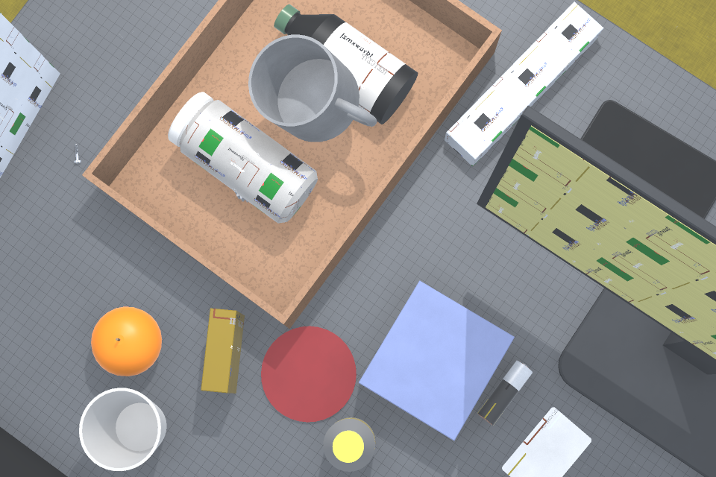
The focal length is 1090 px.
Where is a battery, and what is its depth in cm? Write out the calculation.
Location: (505, 392)
Edge pixels: (484, 419), (525, 365)
Apparent size = sqrt((525 - 484)^2 + (419 - 365)^2) = 68 px
Physical size: about 7.1 cm
Depth = focal length * physical size / apparent size = 1090 * 7.1 / 68 = 113.8 cm
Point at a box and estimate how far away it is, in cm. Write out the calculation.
Location: (436, 360)
Edge pixels: (406, 411), (467, 309)
Apparent size = sqrt((467 - 406)^2 + (411 - 309)^2) = 119 px
Physical size: about 12.0 cm
Depth = focal length * physical size / apparent size = 1090 * 12.0 / 119 = 109.9 cm
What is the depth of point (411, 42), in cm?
121.6
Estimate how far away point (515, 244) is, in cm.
118.4
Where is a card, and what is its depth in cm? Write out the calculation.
Location: (548, 448)
Edge pixels: (526, 437), (566, 470)
Apparent size = sqrt((566 - 526)^2 + (470 - 437)^2) = 52 px
Physical size: about 5.4 cm
Depth = focal length * physical size / apparent size = 1090 * 5.4 / 52 = 113.2 cm
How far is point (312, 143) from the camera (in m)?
1.202
